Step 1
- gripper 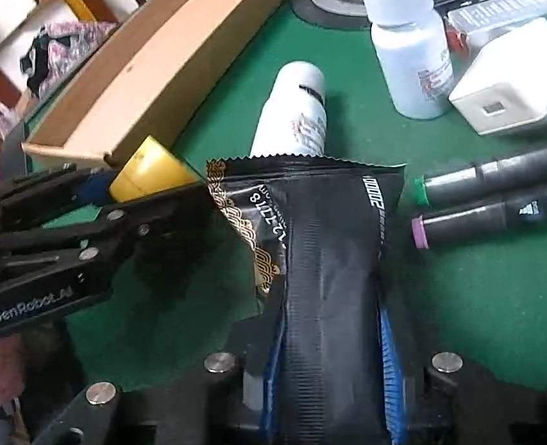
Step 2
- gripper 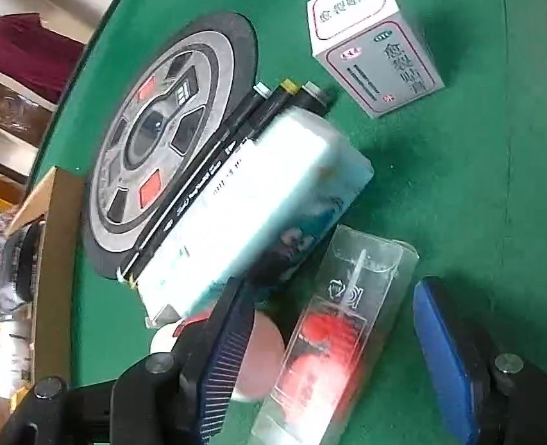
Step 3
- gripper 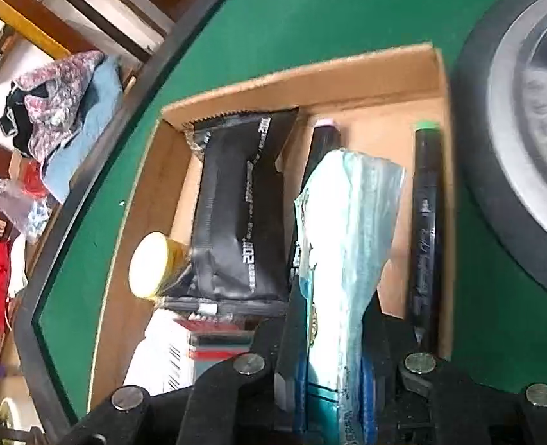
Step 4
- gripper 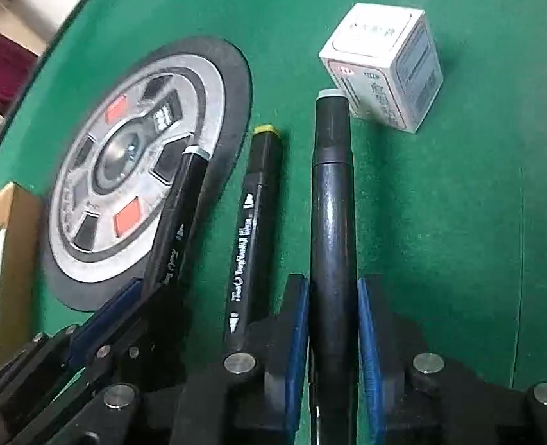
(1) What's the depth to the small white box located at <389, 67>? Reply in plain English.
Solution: 0.122 m or so.
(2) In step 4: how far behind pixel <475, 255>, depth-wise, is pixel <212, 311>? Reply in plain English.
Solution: Depth difference is 0.051 m.
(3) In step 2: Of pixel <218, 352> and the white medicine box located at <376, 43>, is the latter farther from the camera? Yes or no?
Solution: Yes.
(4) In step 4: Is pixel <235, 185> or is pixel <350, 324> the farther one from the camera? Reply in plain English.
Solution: Pixel <235, 185> is the farther one.
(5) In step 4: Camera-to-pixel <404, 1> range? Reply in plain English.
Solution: The depth is 0.195 m.
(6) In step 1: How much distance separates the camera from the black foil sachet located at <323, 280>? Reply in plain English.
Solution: About 0.110 m from the camera.
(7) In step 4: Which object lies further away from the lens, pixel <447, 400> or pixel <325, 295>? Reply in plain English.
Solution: Farther: pixel <325, 295>
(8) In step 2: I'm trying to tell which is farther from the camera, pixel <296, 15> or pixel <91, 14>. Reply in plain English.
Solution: Pixel <91, 14> is deeper.
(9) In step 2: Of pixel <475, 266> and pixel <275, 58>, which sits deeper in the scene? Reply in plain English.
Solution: That's pixel <275, 58>.
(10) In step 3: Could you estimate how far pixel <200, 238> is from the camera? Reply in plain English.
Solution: It's 0.182 m away.
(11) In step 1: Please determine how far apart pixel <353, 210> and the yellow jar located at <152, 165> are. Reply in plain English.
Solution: My estimate is 0.110 m.
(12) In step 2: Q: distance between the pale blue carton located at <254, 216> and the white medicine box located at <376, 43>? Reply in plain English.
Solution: That's roughly 0.071 m.
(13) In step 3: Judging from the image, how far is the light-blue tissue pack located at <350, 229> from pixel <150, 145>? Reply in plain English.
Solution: approx 0.213 m
